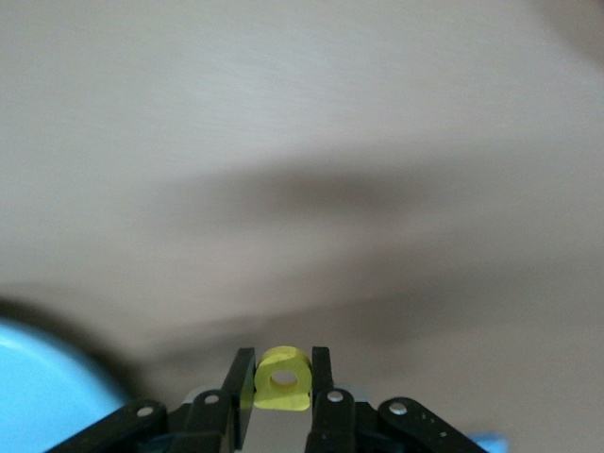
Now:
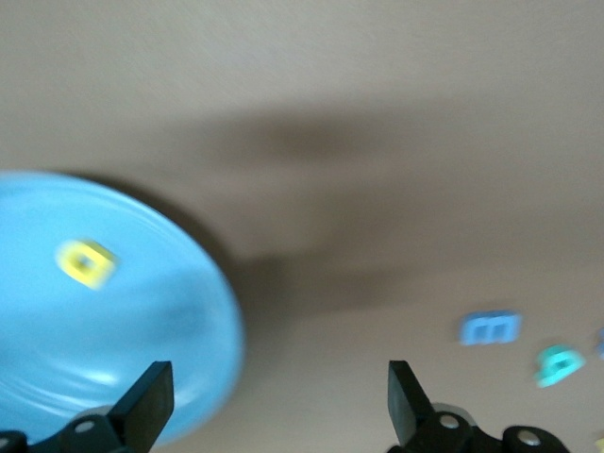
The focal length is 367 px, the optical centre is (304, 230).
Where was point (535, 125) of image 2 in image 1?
[486, 220]
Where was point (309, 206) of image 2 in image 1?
[230, 322]
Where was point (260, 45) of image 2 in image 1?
[157, 155]
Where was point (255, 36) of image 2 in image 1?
[151, 146]
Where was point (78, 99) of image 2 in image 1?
out of view
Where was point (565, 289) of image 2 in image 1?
[562, 409]
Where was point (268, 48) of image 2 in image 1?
[166, 157]
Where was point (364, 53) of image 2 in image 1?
[273, 155]
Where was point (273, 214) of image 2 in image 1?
[190, 333]
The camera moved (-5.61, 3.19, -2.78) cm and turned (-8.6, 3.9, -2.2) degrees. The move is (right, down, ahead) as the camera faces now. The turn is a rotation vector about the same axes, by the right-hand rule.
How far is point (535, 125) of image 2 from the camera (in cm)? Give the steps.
Same point in image 1: (486, 220)
Lens distortion: small
With the camera's turn undone = (486, 220) rotated by (8.6, -3.9, 2.2) degrees = (459, 172)
Shift in x = 459 - 535 = -76 px
Pixels from centre = 459 - 304 = 155 px
Depth = (focal length × move right - pixels from centre × move ahead) / shift = (367 × (-5.61) - 155 × (-2.78)) / (-76) = (-2058.87 - (-430.9)) / (-76) = -1627.97 / (-76) = 21.4 cm
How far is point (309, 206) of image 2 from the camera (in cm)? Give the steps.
Same point in image 1: (230, 322)
Lens distortion: small
With the camera's turn undone = (230, 322) rotated by (8.6, -3.9, 2.2) degrees = (203, 263)
Shift in x = 203 - 309 = -106 px
Pixels from centre = 203 - 304 = -101 px
Depth = (focal length × move right - pixels from centre × move ahead) / shift = (367 × (-5.61) - (-101) × (-2.78)) / (-106) = (-2058.87 - 280.78) / (-106) = -2339.65 / (-106) = 22.1 cm
